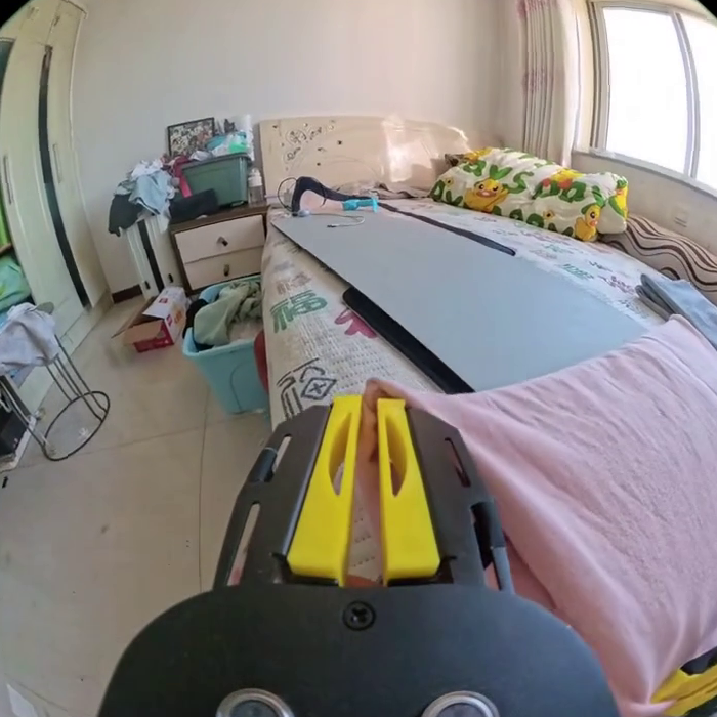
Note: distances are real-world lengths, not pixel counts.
How far is point (430, 295) from point (518, 228)? Tell me briefly.
Estimated: 1.068 meters.

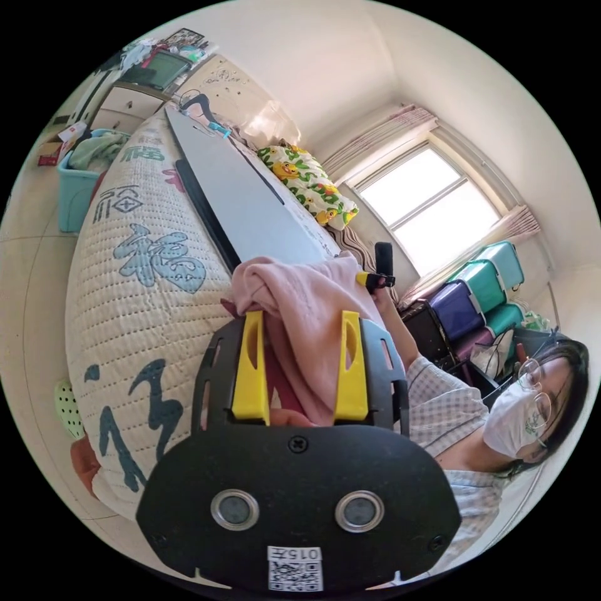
How far is point (411, 168) from point (432, 359)? Tell me briefly.
Estimated: 2.751 meters.

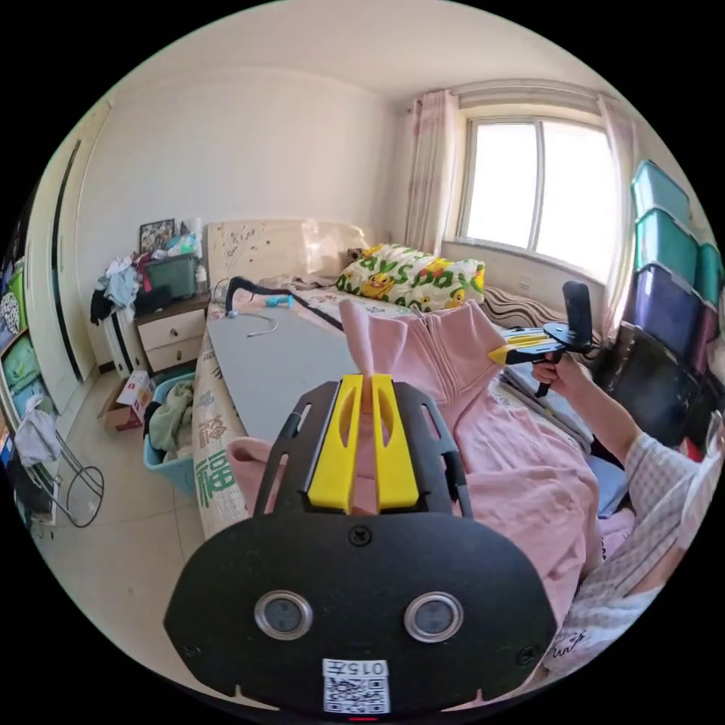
How far is point (214, 349) from point (298, 339)? Tell me briefly.
Estimated: 0.367 meters.

